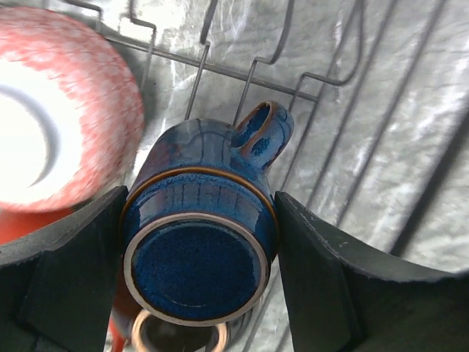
Given the pink bowl and the blue cup, return the one closer to the camera.
Answer:
blue cup
Along whichever side is longest, how long is the blue cup in m? Just the number.
Answer:
0.089
Can you tell whether the blue cup is broader than 0.07 m?
Answer:
No.
The blue cup at (201, 206) to the pink bowl at (23, 113), how far in m? Just the number.
Answer:
0.092
